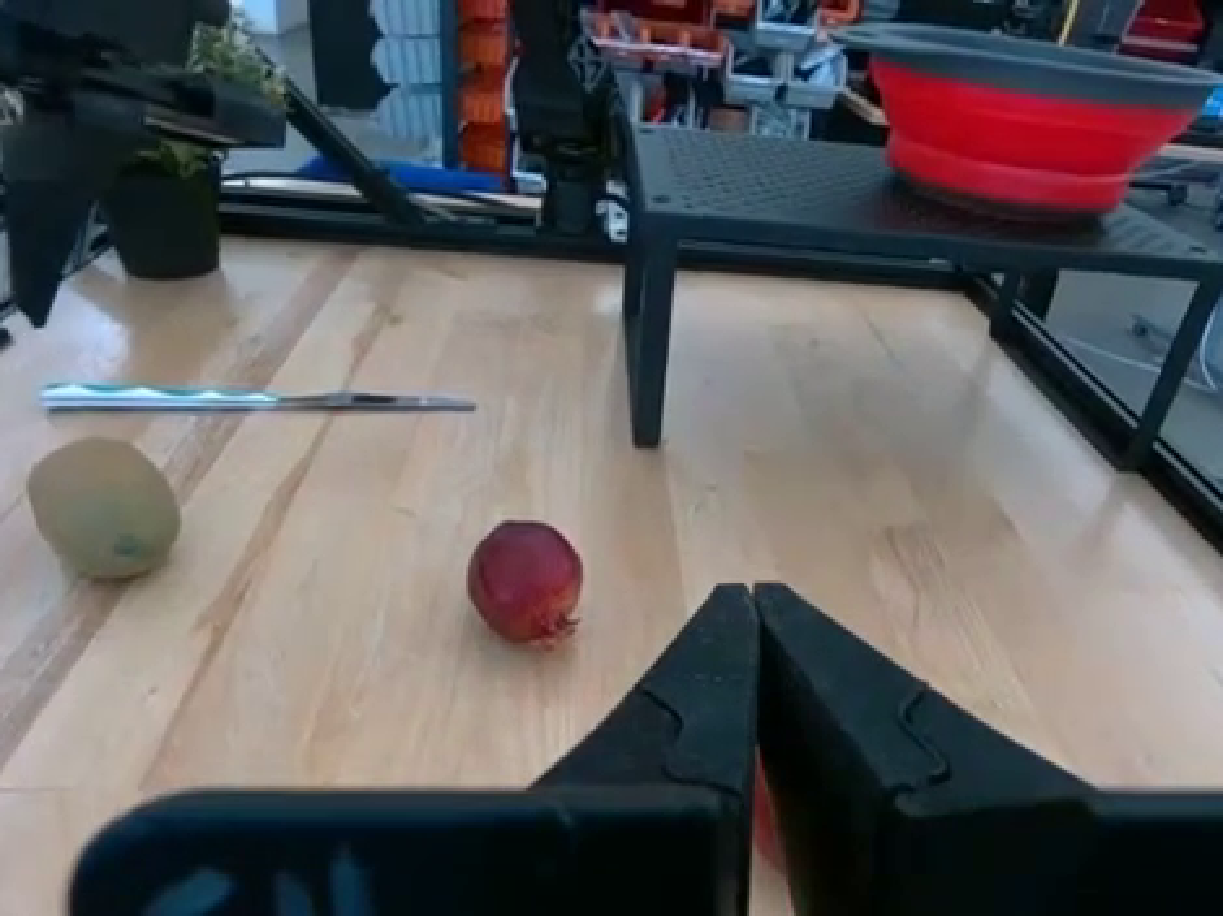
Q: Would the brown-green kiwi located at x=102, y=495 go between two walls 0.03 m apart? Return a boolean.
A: false
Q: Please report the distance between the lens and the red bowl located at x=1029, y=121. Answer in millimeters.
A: 419 mm
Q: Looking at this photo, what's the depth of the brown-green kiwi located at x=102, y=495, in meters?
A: 0.331 m
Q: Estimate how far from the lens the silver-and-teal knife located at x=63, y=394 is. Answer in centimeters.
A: 45.4 cm
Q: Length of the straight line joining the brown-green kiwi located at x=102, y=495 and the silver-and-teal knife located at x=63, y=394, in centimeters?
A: 17.0 cm
